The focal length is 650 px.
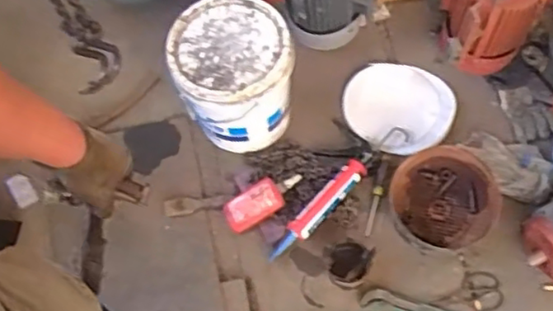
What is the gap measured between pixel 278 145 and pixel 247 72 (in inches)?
11.02

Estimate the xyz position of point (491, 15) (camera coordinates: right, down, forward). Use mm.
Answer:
(498, -325, 1479)

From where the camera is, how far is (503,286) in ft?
4.839

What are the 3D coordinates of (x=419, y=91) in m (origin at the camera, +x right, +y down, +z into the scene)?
(0.373, -0.168, 1.679)

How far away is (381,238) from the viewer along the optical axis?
1536mm

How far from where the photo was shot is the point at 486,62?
1.661 m

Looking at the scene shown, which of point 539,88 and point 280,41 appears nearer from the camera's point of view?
point 280,41

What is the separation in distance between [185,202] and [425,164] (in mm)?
604

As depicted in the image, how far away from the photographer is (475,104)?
1662mm

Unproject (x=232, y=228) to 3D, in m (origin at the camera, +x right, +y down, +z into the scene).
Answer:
(-0.106, 0.177, 1.580)

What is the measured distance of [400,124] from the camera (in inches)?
64.48

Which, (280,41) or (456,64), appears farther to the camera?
(456,64)

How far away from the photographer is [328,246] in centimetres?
153.6

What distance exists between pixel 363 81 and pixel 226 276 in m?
0.617

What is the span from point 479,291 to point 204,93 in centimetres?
77.3

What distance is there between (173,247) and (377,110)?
61.9 cm

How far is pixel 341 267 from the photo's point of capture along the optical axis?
151.6 cm

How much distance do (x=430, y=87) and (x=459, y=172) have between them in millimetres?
256

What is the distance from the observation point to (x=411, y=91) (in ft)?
5.501

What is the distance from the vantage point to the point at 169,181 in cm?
165.4
